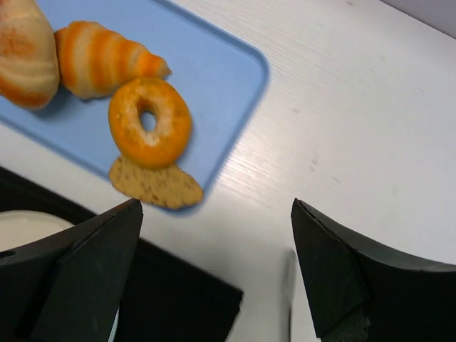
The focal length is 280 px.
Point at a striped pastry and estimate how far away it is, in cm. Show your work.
Location: (100, 60)
Edge pixels: (59, 63), (148, 51)
Size in the image = √((148 − 59)² + (63 − 51)²) = 90 px
Actual size ≈ 9.0 cm
Distance = focal length × actual size / size in the image = 280 × 9.0 / 90 = 28.0 cm
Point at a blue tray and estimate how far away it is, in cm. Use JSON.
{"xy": [214, 79], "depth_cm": 33.4}
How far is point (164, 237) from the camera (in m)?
0.32
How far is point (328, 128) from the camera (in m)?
0.34
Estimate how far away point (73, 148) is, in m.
0.32
